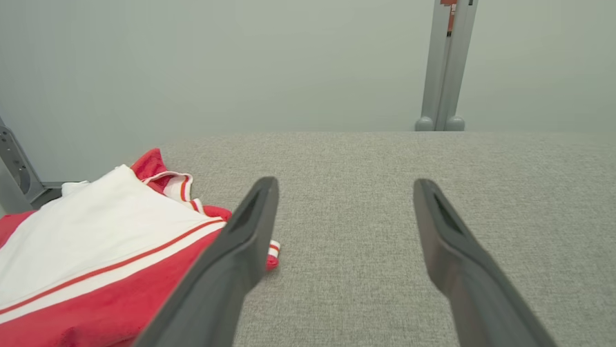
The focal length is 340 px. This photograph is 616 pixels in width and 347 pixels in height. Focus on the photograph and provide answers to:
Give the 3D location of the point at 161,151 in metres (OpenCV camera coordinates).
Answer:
(-0.170, -0.026, 0.409)

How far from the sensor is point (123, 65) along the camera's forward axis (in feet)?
2.318

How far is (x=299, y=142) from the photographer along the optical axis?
1.266ft

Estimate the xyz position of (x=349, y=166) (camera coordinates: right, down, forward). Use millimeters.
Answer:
(42, -6, 330)

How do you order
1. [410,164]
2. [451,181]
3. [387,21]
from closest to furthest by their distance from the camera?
[451,181] < [410,164] < [387,21]

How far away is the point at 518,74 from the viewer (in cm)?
64.7

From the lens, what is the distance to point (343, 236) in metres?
0.248

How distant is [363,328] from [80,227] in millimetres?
191

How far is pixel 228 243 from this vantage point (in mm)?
81

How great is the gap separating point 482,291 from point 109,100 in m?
0.847

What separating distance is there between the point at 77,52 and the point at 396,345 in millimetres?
804

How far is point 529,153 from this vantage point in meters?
0.332

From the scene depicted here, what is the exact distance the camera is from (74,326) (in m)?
0.164

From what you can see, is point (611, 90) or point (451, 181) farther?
point (611, 90)

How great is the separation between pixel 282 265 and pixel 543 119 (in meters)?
0.725

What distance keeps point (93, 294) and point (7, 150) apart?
2.978 feet

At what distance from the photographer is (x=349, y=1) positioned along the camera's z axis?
608 mm

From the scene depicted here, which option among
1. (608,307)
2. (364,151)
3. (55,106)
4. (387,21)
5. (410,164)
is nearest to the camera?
(608,307)

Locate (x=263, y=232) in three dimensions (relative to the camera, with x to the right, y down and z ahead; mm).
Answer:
(-11, 15, 89)

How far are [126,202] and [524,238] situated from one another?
28.7 cm

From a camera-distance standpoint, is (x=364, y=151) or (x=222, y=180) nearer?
(x=222, y=180)

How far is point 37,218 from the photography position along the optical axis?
0.232m
